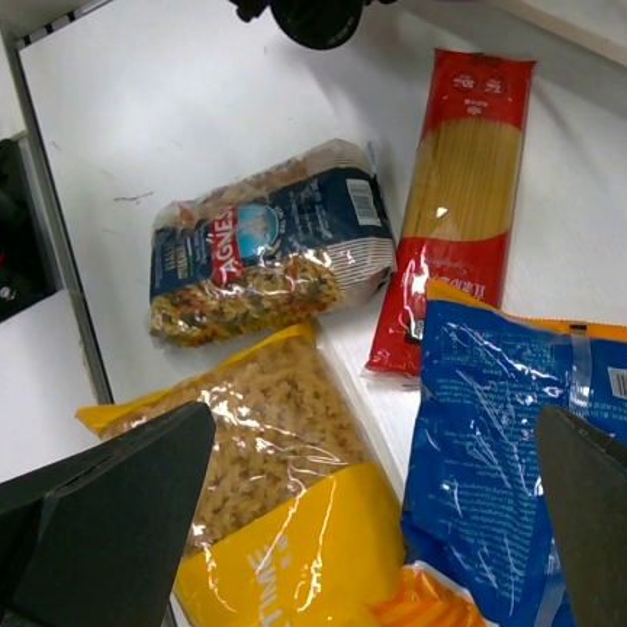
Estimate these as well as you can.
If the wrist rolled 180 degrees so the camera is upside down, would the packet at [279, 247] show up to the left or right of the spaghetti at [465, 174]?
right

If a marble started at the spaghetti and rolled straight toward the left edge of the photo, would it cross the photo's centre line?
yes

